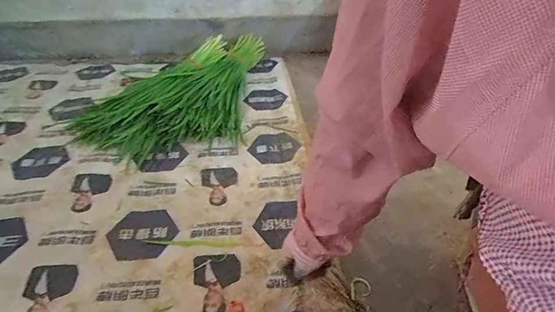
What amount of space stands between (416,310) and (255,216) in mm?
344

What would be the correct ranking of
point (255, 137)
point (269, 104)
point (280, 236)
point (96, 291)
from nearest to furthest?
point (96, 291) → point (280, 236) → point (255, 137) → point (269, 104)

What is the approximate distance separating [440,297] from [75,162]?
0.833 m

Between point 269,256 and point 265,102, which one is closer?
point 269,256

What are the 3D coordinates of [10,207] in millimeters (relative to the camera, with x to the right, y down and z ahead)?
(-552, 106, 743)

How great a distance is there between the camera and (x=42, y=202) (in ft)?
2.450

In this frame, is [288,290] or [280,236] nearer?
[288,290]

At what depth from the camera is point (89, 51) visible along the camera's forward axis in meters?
1.223

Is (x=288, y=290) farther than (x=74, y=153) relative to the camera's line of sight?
No

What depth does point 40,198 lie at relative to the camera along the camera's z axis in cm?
76.0

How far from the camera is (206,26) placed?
1315mm

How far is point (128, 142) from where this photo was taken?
0.895 m

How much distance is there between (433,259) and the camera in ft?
2.285

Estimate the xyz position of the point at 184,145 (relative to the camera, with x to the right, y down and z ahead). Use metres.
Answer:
(-0.237, -0.026, 0.919)

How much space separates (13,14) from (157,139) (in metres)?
0.606

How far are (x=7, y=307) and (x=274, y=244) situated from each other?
0.451 meters

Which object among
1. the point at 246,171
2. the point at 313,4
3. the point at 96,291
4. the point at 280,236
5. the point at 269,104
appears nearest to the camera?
the point at 96,291

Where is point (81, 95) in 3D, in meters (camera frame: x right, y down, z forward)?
(-0.578, -0.177, 1.059)

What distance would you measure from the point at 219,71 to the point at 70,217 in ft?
1.967

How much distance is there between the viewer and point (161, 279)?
629 millimetres

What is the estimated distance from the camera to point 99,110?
97.5 centimetres

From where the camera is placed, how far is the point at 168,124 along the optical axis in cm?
93.0

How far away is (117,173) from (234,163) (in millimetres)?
268
